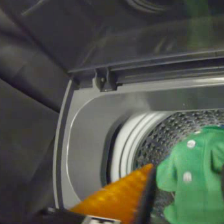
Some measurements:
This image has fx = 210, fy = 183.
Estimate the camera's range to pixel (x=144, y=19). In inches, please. 7.2
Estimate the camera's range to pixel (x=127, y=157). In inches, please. 10.0
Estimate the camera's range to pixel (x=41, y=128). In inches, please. 41.5
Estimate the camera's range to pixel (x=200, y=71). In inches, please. 8.3
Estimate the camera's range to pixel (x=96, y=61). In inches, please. 10.3
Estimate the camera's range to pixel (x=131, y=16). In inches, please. 7.3
